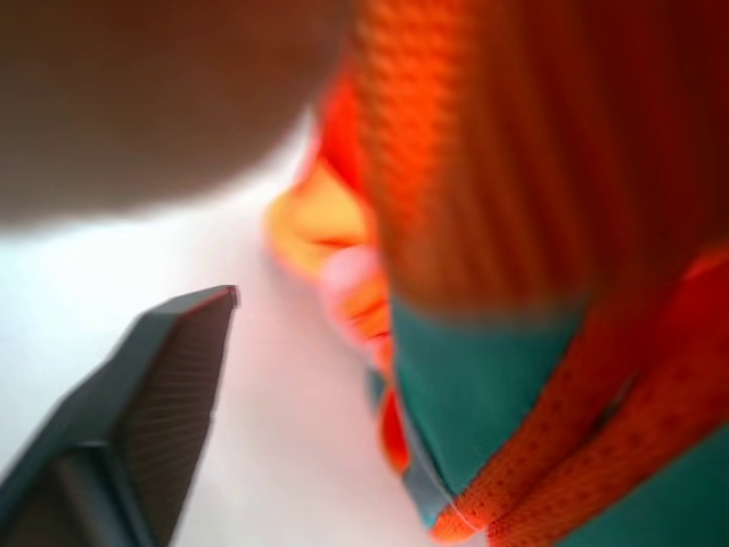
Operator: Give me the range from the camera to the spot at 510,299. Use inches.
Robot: It's roughly 2.4 in from the lens.
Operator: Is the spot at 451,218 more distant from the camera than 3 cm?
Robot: Yes.
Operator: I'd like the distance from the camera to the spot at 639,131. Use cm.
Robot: 4.9 cm from the camera.
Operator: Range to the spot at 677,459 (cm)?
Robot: About 4.9 cm from the camera.
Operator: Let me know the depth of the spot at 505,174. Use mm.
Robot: Maybe 57 mm.
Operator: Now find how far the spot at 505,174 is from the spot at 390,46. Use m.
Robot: I'd say 0.022 m.
